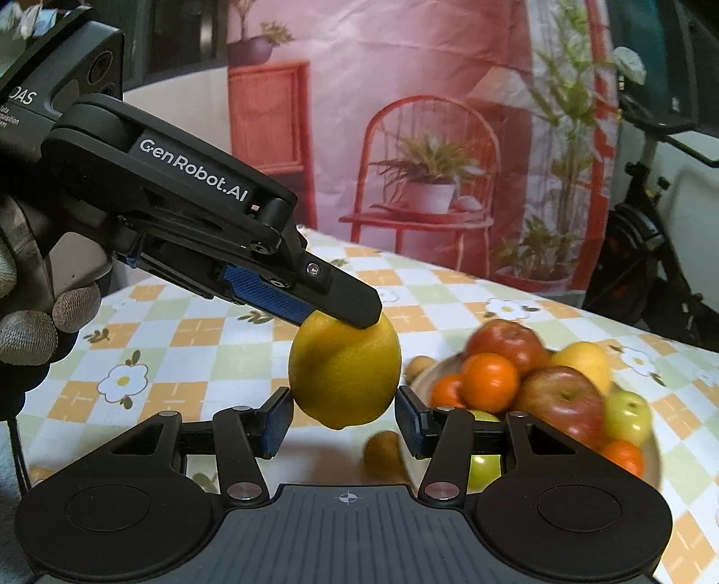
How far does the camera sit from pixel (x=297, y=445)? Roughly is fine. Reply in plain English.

The camera is separated from pixel (x=297, y=445) by 8 inches.

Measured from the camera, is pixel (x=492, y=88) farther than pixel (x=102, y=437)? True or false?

true

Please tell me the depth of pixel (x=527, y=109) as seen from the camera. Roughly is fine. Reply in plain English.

In this image, the depth of pixel (x=527, y=109) is roughly 29 inches.

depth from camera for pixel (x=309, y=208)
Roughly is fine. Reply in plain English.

In camera coordinates, pixel (x=309, y=208) has a depth of 33 inches.

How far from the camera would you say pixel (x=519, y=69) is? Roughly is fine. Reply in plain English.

Pixel (x=519, y=69) sits 26 inches from the camera.

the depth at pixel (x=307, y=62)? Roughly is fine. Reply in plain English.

Relative to the camera, pixel (x=307, y=62) sits at a depth of 26 inches.

